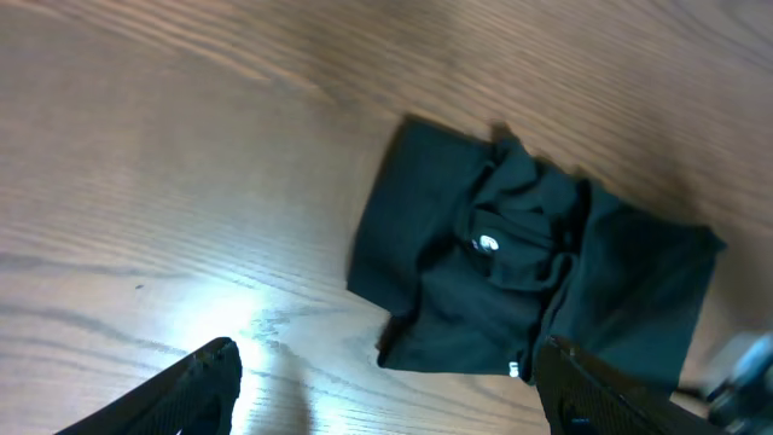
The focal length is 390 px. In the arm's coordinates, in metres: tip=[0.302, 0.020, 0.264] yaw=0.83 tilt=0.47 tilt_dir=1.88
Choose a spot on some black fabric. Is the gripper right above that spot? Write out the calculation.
Black fabric: at (594, 273)
Where the gripper would land: (315, 238)
Error right in the picture ~ 0.279 m
Error up in the picture ~ -0.038 m
Picture right, in the arm's axes = (cos(yaw), sin(yaw)) = (cos(0.83), sin(0.83)) = (0.675, 0.738)
Picture up, in the arm's axes = (-sin(yaw), cos(yaw)) = (-0.738, 0.675)
Move = error right * picture right + error up * picture up = 0.279 * (0.675, 0.738) + (-0.038) * (-0.738, 0.675) = (0.216, 0.180) m
New position = tip + move = (0.302, 0.020) + (0.216, 0.180) = (0.518, 0.200) m
Distance to move = sqrt(0.216**2 + 0.180**2) = 0.281 m
Lined up (within 0.02 m)? 0.281 >= 0.02, so no
